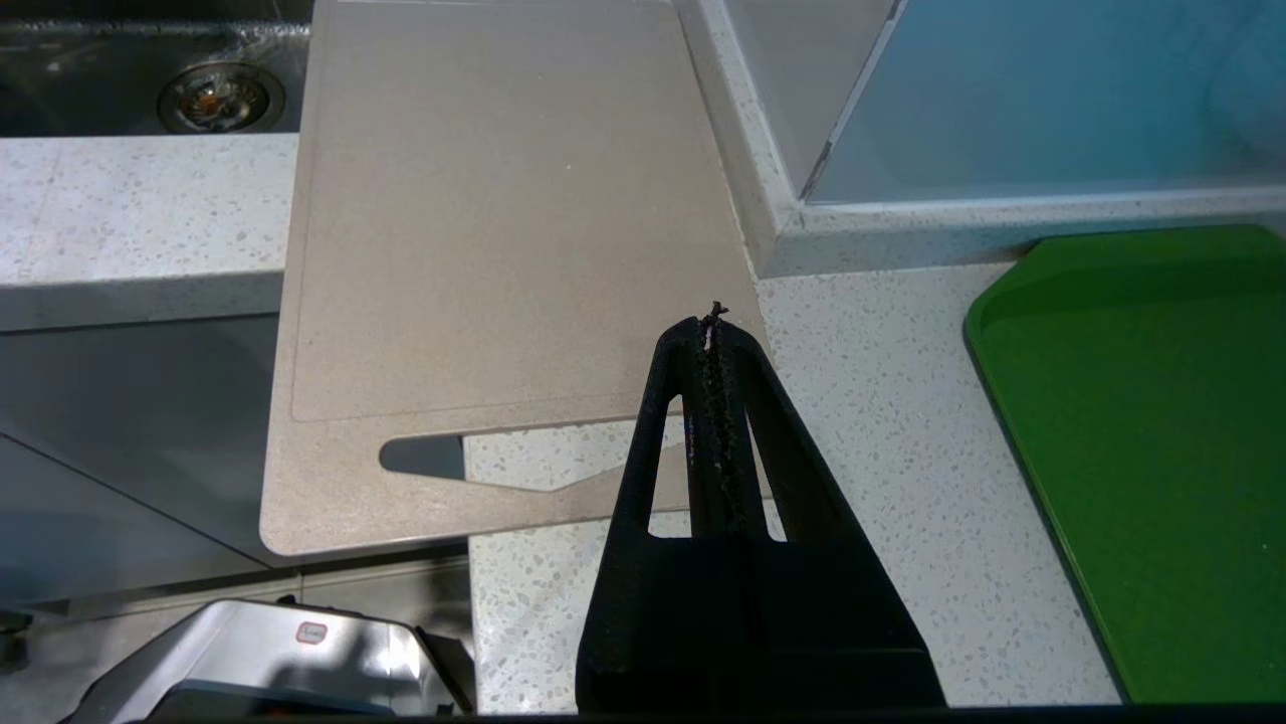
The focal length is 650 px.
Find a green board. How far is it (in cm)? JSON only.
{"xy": [1127, 330], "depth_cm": 39.8}
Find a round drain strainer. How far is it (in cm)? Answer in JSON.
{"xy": [225, 97], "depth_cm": 63.6}
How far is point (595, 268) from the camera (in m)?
0.35
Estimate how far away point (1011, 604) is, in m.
0.31
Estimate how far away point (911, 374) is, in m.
0.36
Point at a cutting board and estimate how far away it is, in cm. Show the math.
Position in the image: (515, 234)
Edges: (285, 277), (749, 277)
Size in the image = 749 - 285 = 464 px
True size ≈ 24.4 cm
Distance from the camera = focal length × true size / size in the image = 650 × 24.4 / 464 = 34.2 cm
